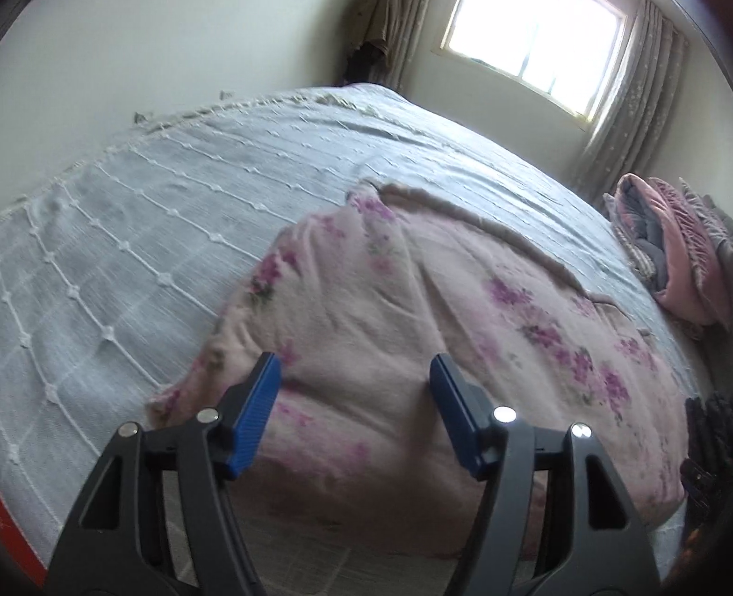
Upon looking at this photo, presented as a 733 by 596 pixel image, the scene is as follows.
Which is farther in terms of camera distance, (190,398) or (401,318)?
(401,318)

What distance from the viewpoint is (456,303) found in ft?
0.54

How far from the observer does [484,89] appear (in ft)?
5.76

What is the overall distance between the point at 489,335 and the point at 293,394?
0.11m

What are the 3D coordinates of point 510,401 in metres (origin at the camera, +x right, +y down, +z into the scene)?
(0.072, 0.052, 0.125)

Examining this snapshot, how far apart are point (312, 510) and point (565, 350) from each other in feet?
0.60

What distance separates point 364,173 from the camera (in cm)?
42.5

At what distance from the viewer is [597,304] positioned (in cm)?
28.2

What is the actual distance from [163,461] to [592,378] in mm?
242

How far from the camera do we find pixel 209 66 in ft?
2.83

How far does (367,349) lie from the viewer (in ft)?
0.41

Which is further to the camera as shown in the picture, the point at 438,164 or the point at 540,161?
the point at 540,161

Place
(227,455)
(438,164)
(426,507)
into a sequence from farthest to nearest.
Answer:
(438,164) → (426,507) → (227,455)

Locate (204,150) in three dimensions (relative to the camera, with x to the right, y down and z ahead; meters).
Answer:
(-0.249, -0.228, 0.352)

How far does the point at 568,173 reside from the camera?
183.9 cm

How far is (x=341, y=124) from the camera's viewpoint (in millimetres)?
598

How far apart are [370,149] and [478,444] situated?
56.3 centimetres

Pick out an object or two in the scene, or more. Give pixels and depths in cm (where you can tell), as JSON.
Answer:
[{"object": "dark garment", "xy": [711, 436]}, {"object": "curtained window", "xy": [537, 43]}, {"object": "grey-blue bedspread", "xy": [130, 254], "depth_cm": 19.6}]
